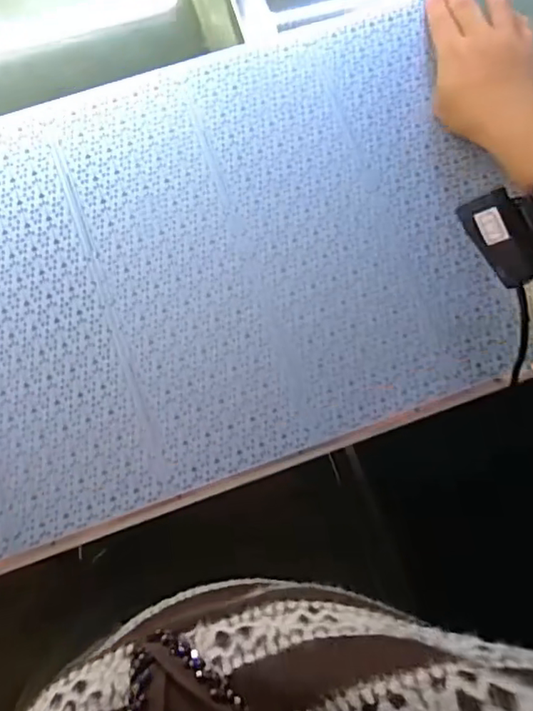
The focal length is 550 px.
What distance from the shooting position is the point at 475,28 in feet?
1.539

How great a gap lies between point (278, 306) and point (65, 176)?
20.8cm

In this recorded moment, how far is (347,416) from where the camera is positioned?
1.529 feet

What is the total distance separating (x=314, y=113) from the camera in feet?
1.558

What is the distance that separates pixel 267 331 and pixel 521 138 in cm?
23.2

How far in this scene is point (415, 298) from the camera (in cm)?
48.6

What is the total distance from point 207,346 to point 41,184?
193mm

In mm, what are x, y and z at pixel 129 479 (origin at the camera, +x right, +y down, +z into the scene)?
(-108, 92, 430)

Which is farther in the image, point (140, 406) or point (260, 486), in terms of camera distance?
point (260, 486)

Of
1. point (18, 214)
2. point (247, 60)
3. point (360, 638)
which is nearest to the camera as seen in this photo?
point (360, 638)

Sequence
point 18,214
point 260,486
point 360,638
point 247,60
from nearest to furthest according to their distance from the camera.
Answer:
1. point 360,638
2. point 18,214
3. point 247,60
4. point 260,486

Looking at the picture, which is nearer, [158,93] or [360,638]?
[360,638]

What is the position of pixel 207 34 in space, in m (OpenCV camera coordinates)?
(-0.051, -0.289, 0.464)

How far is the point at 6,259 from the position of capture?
0.413m

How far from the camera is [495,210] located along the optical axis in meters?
0.425

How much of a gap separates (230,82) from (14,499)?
0.385 m

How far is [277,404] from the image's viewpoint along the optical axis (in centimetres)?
45.6

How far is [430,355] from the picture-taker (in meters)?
0.485

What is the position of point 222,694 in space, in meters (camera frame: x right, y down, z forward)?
(-0.021, 0.141, 0.256)

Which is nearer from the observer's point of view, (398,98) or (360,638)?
(360,638)

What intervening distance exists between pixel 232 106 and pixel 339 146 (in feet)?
0.323

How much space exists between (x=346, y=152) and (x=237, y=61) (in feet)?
0.409

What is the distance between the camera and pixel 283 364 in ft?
1.502
